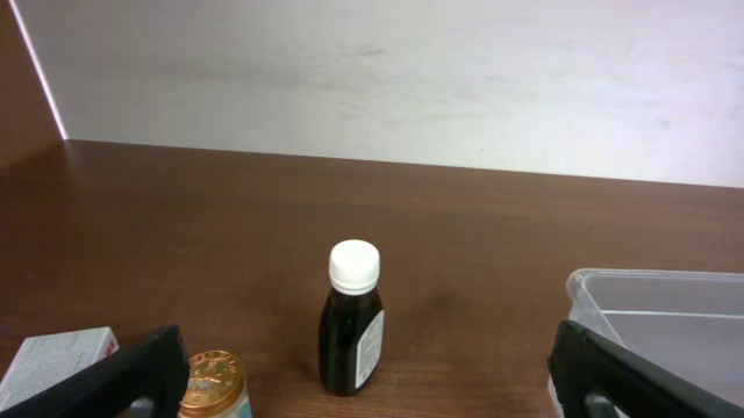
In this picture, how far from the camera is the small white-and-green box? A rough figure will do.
240 millimeters
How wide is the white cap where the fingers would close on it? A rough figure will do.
29 millimeters
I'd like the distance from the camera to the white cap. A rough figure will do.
216 millimeters
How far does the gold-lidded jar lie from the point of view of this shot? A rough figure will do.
209 millimeters
